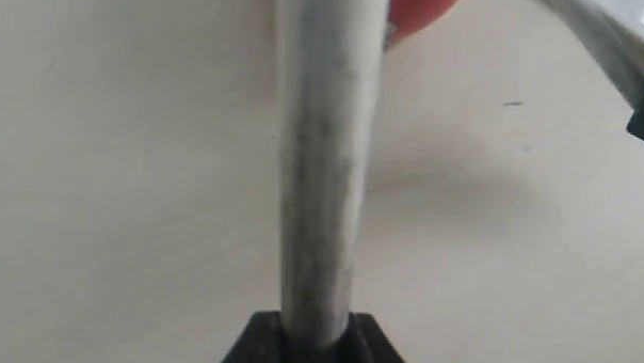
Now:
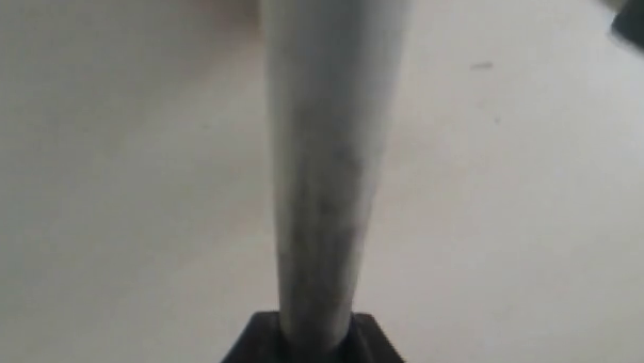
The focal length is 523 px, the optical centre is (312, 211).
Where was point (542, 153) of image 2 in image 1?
[564, 183]
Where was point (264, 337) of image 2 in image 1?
on the gripper
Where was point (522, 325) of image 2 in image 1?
[539, 336]
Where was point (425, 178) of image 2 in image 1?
[457, 194]
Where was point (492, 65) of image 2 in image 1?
[522, 104]
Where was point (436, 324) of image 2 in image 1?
[458, 324]
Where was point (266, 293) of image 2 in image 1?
hidden
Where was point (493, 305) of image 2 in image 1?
[512, 314]
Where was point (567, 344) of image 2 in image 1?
[582, 360]
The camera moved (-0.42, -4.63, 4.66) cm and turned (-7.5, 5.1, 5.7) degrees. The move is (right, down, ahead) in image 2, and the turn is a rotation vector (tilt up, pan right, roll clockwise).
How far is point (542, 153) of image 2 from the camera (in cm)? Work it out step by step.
Same point in image 1: (564, 183)
Lens distortion: small
Corrected for the turn = (564, 183) rotated by (7.5, -5.1, -5.7) degrees = (506, 94)
Shift in y = 94 - 153 = -59 px
Pixels from centre = 94 - 211 = -117 px
Depth = (focal length * move down - pixels from centre * move ahead) / shift = (523 * (-4.63) - (-117) * 4.66) / (-59) = (-2421.49 - (-545.22)) / (-59) = -1876.27 / (-59) = 31.8 cm
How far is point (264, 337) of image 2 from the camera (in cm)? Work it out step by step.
Same point in image 1: it moves with the camera, so can't triangulate
Estimated depth ~ 10.0 cm
